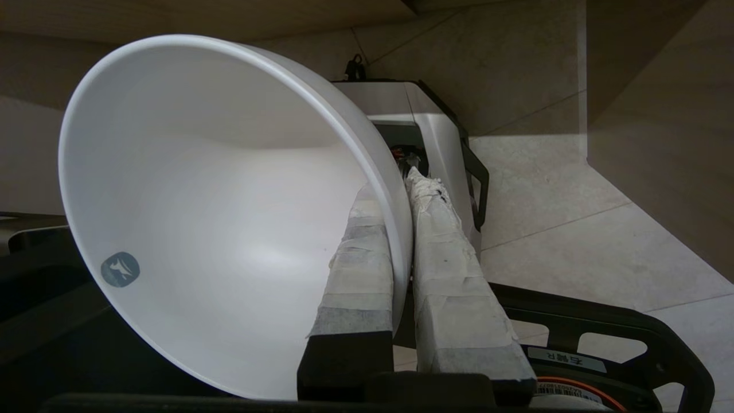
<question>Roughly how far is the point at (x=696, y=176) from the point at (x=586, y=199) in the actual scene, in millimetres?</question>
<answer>653 millimetres</answer>
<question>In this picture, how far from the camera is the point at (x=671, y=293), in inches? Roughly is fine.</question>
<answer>41 inches</answer>
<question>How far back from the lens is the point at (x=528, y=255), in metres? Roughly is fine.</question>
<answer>1.13 metres</answer>
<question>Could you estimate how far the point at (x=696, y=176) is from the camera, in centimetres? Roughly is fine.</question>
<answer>42 centimetres</answer>
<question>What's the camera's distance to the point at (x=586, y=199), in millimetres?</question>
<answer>1035 millimetres</answer>
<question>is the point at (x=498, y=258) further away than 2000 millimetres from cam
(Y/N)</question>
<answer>N</answer>
